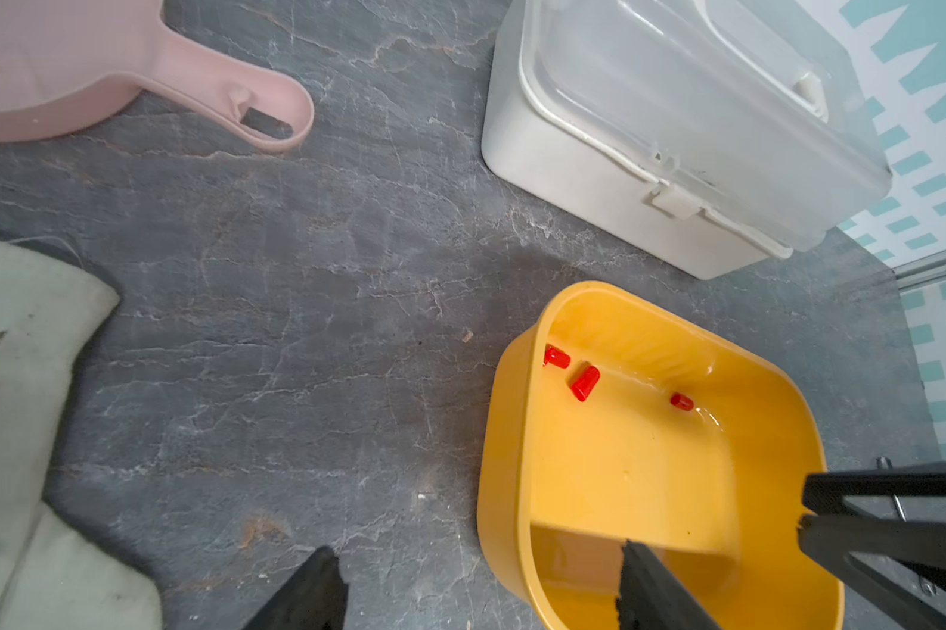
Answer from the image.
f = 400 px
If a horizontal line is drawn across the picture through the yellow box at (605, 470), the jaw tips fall below it.
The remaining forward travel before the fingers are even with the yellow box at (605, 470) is 13.8 centimeters.
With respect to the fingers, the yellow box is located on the right.
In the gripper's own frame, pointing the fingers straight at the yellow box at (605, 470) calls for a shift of 8.7 centimeters right and 10.0 centimeters down.
